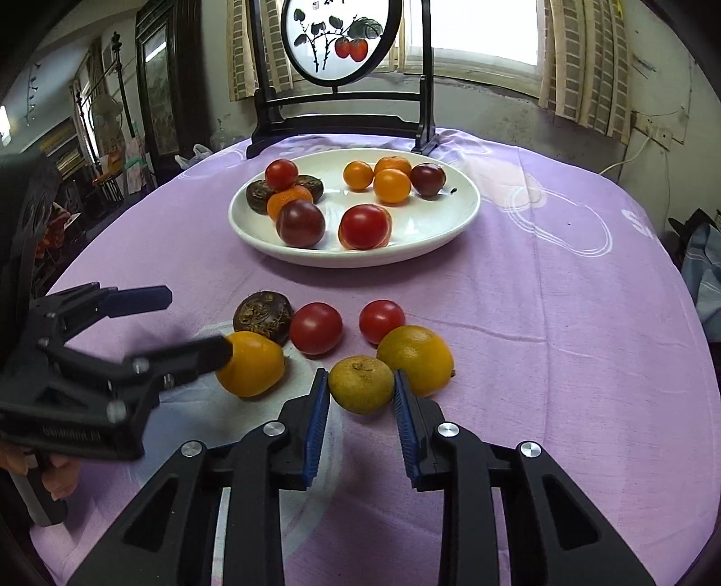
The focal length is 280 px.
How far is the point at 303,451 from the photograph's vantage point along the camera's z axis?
0.072 m

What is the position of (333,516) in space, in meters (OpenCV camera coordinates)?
(-0.014, 0.101, 0.106)

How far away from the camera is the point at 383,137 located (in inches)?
18.10

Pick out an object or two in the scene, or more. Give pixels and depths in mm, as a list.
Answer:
- small yellow-green fruit [361,384]: 106 mm
- lemon [415,359]: 131 mm

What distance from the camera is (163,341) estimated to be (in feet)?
0.592

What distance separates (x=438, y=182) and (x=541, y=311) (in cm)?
17.2

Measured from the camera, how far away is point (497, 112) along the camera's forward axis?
726 millimetres

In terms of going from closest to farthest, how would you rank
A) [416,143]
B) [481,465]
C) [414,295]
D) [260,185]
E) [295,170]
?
1. [481,465]
2. [414,295]
3. [295,170]
4. [260,185]
5. [416,143]

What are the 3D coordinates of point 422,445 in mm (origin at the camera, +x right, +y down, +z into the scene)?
(18, 41, 74)

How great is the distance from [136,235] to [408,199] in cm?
38.4

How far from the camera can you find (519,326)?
0.174 metres

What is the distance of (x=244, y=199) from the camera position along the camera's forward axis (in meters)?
0.267

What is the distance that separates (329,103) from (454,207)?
106.4cm

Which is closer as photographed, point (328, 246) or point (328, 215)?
point (328, 246)

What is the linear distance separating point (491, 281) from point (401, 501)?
0.563 feet

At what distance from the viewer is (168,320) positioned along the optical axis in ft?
0.639

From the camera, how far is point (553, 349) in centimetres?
15.8

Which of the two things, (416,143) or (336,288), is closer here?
(336,288)
